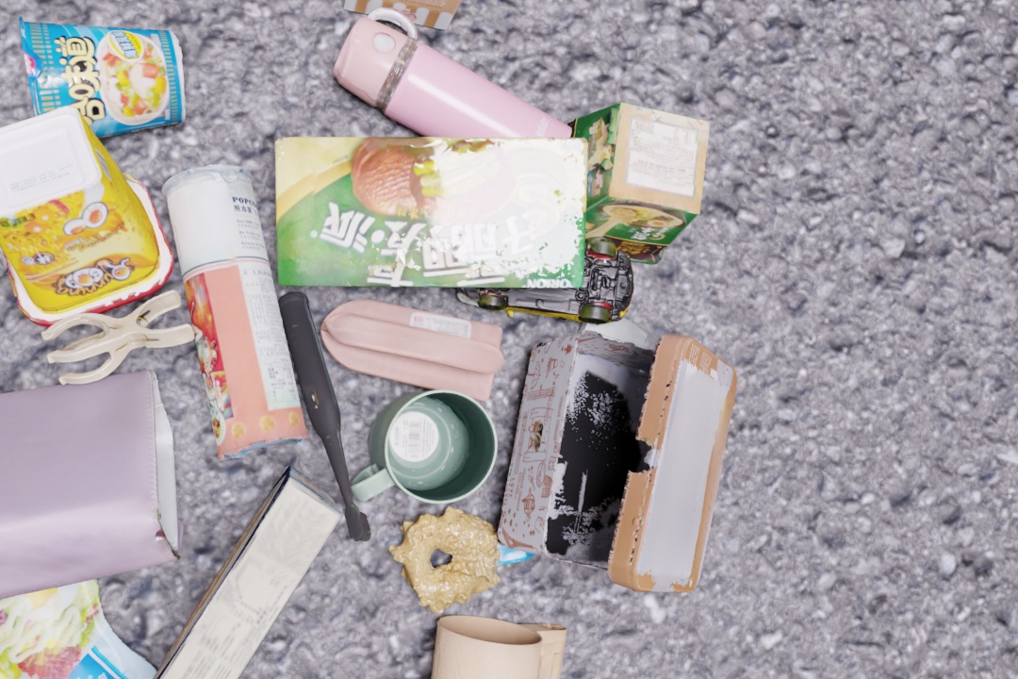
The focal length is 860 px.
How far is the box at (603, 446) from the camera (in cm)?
64.7
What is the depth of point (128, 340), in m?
0.602
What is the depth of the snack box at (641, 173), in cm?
72.3
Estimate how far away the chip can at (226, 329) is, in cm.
66.0
